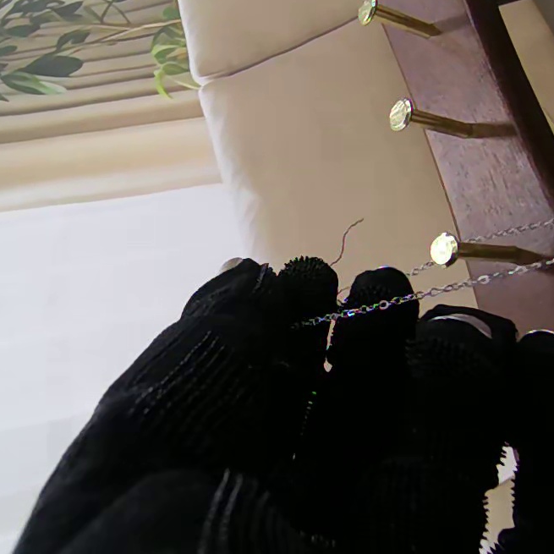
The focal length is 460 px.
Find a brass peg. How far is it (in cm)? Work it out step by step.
Location: (430, 30)
Endpoints: (360, 6), (422, 37)
Size in the image = √((422 - 360)² + (37 - 6)²) = 69 px
Physical size ≈ 2.6 cm
Depth = focal length × physical size / size in the image = 460 × 2.6 / 69 = 17.3 cm
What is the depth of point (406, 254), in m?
0.343
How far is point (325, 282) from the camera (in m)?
0.115
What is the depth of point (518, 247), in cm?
13.8
